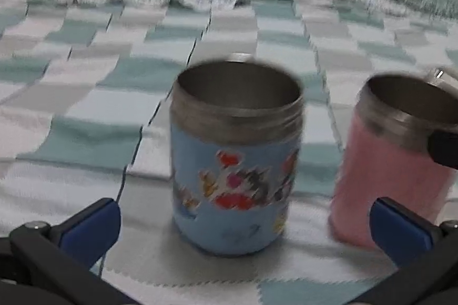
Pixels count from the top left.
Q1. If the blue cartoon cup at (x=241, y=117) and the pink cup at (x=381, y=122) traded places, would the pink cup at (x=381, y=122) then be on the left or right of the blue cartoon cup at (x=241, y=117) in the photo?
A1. Left.

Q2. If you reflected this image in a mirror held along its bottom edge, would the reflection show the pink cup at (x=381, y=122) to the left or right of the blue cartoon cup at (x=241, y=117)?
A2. Right.

